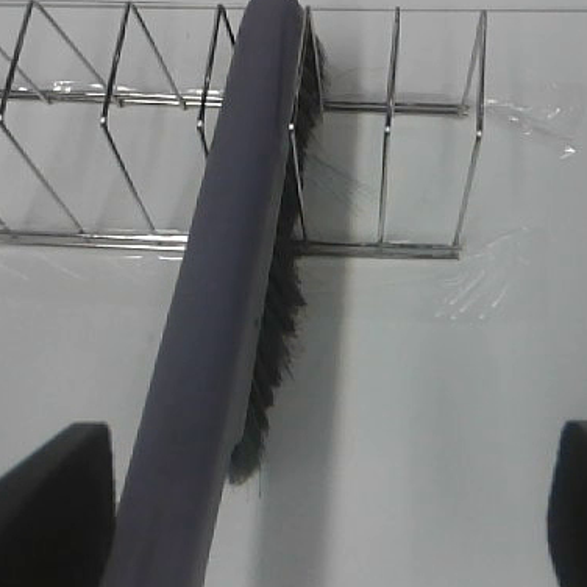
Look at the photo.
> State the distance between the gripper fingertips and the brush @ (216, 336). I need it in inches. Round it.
roughly 5 inches
